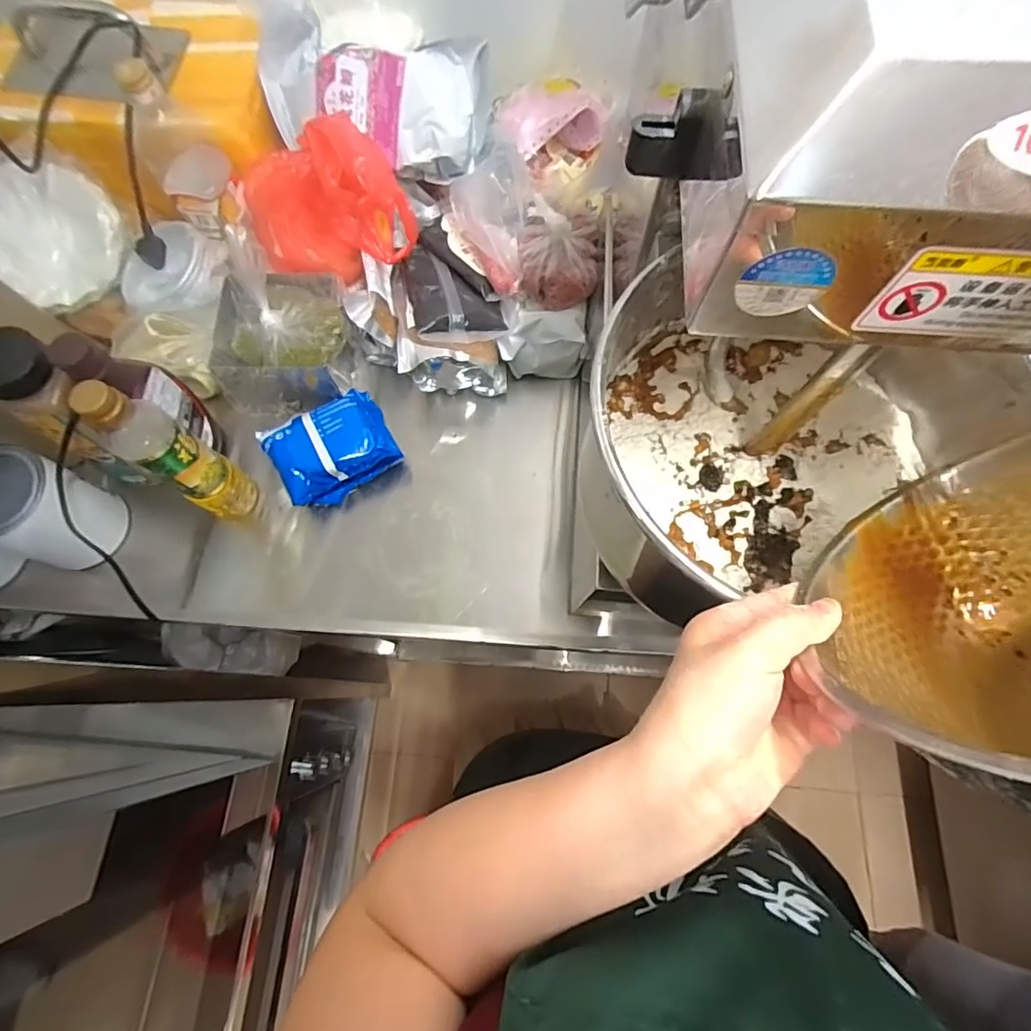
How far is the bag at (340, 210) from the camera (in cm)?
60.8
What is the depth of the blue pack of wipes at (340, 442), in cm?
62.4
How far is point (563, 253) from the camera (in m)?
0.610
